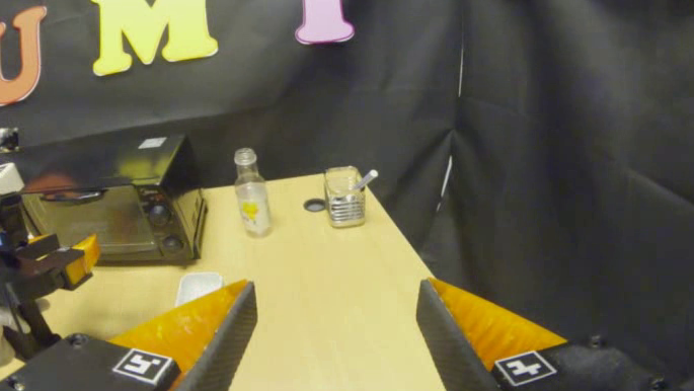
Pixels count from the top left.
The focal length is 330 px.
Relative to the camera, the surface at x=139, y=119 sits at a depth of 706 mm.
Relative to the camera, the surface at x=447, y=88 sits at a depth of 909 mm.
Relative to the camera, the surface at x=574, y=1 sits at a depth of 439 mm.
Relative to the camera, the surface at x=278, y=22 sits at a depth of 686 mm.
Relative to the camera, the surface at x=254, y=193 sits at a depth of 574 mm.
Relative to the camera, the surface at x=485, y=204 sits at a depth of 967 mm.
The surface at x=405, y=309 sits 458 mm from the camera.
